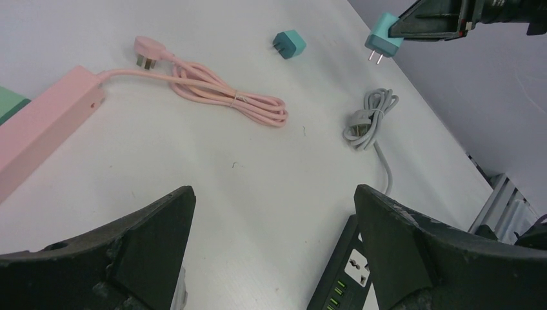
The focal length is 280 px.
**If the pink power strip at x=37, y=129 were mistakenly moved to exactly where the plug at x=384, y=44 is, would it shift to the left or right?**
right

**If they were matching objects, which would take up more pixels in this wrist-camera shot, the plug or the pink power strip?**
the pink power strip

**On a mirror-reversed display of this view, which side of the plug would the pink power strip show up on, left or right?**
right

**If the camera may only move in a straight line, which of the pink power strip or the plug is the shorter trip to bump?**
the pink power strip

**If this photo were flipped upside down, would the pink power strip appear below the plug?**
no

